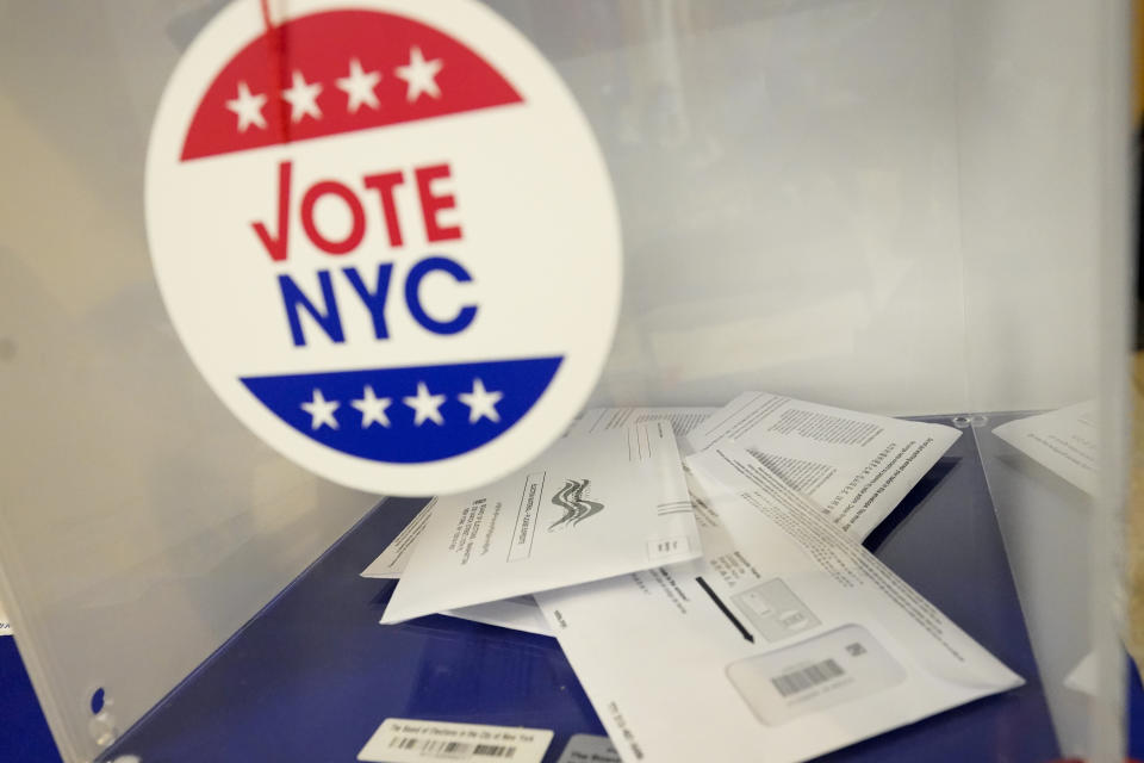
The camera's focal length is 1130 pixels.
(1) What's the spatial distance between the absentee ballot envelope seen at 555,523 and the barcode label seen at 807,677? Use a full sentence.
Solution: A string stretched from the absentee ballot envelope seen at 555,523 to the barcode label seen at 807,677 would measure 0.208 metres.
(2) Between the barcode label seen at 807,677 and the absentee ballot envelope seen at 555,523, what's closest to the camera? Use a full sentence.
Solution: For the barcode label seen at 807,677 versus the absentee ballot envelope seen at 555,523, closer to the camera is the barcode label.
